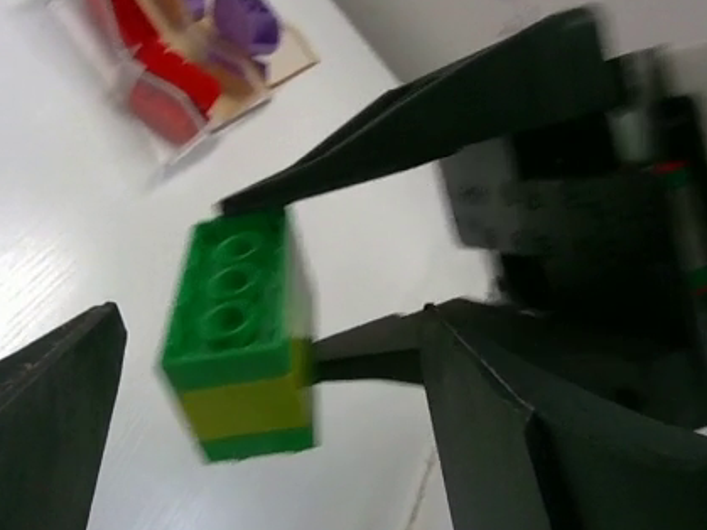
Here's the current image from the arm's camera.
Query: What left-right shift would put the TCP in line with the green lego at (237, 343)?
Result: 0.8 centimetres to the left
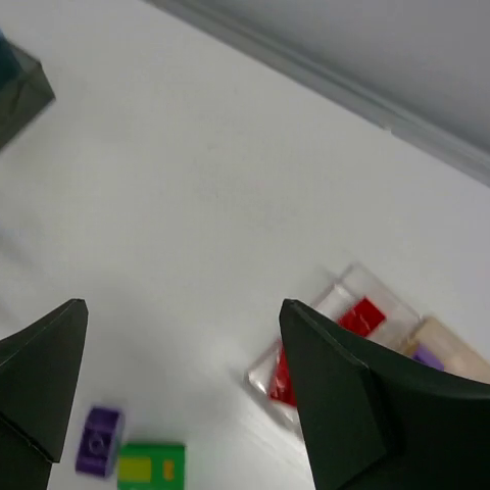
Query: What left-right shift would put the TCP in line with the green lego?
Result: 3.6 centimetres to the left
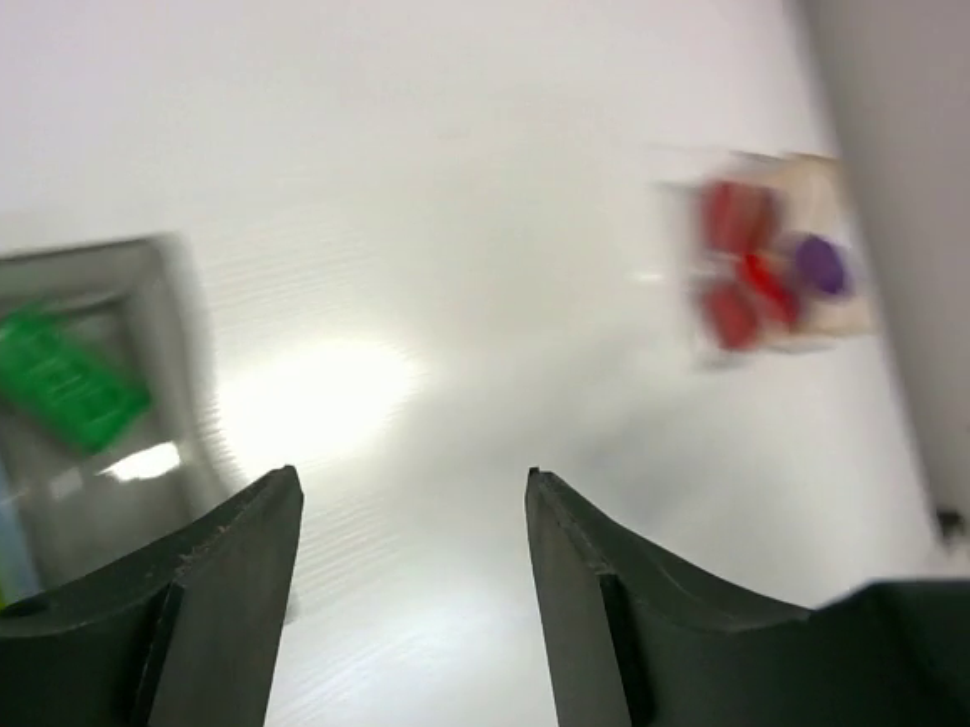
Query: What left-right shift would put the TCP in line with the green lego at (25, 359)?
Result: 16.0 centimetres to the left
